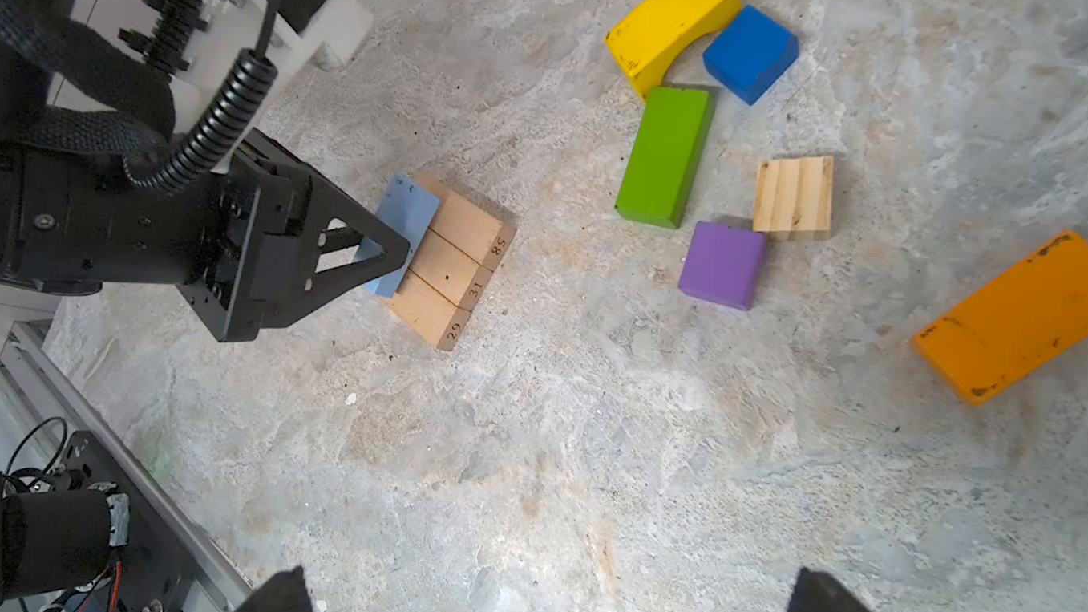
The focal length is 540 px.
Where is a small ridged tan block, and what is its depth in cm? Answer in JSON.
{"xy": [795, 180], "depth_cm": 22.5}
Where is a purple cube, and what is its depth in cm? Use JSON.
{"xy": [726, 253], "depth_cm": 23.2}
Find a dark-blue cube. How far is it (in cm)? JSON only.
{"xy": [753, 52], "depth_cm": 24.3}
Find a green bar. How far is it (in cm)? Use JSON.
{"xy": [678, 112], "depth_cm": 25.5}
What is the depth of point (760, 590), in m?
0.215
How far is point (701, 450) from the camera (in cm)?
23.5
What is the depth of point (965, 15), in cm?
22.1
